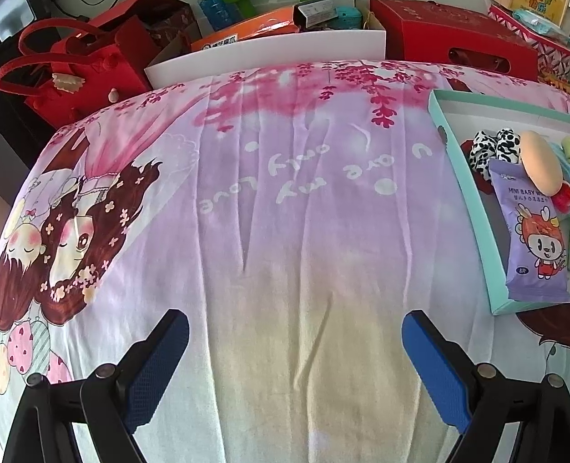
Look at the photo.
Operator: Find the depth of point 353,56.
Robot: ~36.4 cm
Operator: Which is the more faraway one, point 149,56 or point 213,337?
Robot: Point 149,56
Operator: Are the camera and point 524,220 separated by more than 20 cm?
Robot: No
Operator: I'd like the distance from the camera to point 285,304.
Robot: ~17.7 cm
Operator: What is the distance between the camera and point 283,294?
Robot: ~18.1 cm
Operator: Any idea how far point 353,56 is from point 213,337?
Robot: ~42.1 cm
